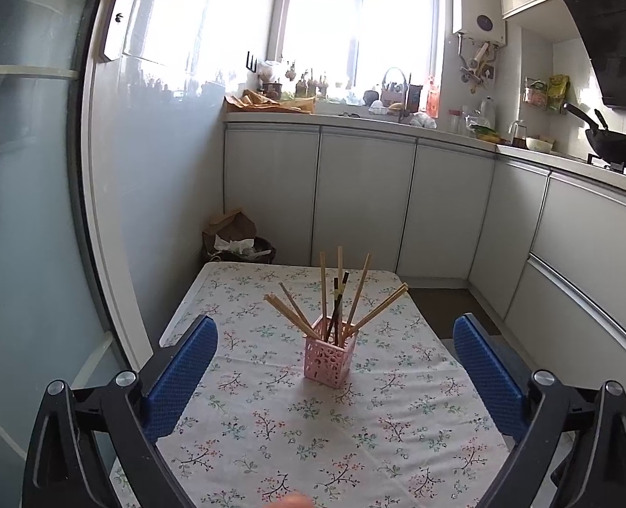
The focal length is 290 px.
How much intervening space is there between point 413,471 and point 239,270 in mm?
689

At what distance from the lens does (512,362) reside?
0.073 m

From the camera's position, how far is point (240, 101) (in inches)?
44.82

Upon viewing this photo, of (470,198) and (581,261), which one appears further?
(470,198)

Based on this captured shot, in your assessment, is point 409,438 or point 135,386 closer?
point 135,386

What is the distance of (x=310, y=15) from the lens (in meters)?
1.402

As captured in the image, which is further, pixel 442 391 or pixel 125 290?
pixel 442 391

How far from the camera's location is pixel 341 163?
1144mm

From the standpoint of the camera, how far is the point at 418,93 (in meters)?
1.466

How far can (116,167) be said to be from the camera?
488mm

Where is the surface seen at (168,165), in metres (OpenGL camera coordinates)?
(-0.408, 0.239, -0.719)

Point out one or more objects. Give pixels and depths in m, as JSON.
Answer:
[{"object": "floral tablecloth", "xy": [290, 438], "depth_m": 0.381}, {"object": "pink perforated holder", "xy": [329, 352], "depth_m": 0.461}]

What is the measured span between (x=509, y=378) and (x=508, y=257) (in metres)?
1.203

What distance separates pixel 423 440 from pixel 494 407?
0.403 metres

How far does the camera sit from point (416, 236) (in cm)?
126.8

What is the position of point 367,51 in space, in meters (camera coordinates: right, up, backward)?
(0.315, 1.267, -1.483)

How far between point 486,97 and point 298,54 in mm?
1223

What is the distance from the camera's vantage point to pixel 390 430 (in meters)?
0.396
